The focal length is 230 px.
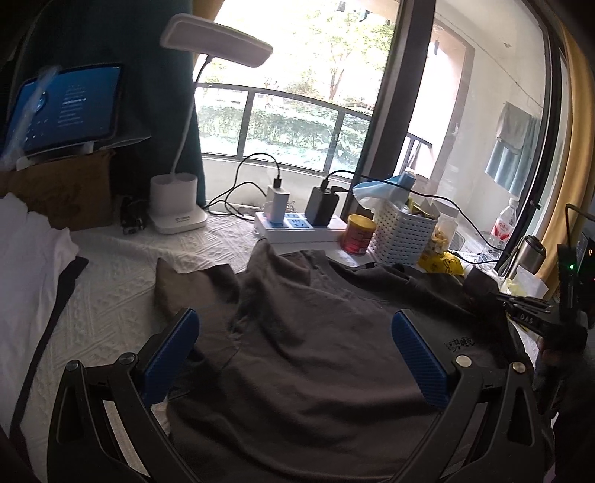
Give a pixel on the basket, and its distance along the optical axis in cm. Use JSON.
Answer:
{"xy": [402, 236], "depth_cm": 36.8}

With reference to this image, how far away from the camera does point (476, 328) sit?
26.6 centimetres

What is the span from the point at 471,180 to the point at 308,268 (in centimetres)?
214.7

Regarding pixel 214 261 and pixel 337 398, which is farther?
pixel 214 261

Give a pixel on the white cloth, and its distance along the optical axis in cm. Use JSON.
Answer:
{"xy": [112, 297], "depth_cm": 19.6}

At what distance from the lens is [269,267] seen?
0.932 feet

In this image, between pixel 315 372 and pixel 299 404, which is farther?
pixel 315 372

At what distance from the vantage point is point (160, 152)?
1.033 feet

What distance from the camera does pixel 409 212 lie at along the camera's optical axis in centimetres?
35.2

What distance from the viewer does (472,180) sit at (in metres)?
1.592

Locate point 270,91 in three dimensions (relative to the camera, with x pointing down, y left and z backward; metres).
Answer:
(-1.148, 0.191, -1.433)

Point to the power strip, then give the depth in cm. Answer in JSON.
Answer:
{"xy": [297, 229], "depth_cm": 39.5}

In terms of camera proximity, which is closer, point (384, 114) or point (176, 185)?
point (176, 185)

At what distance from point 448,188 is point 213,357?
2.362m

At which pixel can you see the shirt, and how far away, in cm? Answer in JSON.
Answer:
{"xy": [319, 357], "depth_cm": 21.4}

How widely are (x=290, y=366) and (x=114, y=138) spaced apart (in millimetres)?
384

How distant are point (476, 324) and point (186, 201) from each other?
1.748 ft

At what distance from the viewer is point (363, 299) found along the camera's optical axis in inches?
12.03

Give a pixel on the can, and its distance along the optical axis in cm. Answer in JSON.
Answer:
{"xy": [359, 236], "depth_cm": 39.7}

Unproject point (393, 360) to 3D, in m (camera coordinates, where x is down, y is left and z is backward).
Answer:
(0.132, -0.112, -0.224)

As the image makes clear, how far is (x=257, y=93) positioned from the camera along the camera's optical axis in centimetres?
143.3

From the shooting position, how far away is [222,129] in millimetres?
1562
